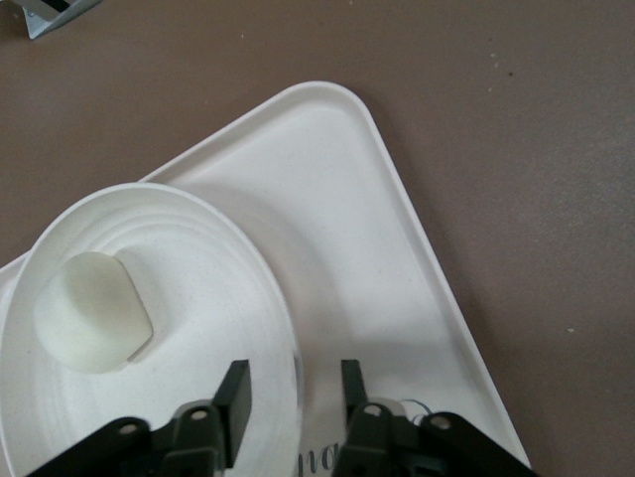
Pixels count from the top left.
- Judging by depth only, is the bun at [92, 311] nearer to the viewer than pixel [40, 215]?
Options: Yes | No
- Yes
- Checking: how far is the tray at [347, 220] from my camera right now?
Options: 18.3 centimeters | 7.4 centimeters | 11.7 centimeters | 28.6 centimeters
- 18.3 centimeters
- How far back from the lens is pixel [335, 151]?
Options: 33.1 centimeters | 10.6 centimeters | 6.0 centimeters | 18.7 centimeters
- 18.7 centimeters
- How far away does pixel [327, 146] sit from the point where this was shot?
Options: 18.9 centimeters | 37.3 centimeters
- 18.9 centimeters
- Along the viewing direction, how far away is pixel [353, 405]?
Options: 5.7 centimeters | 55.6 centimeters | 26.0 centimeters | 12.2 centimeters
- 12.2 centimeters
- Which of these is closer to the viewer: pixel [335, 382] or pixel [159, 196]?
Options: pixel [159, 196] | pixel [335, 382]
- pixel [335, 382]
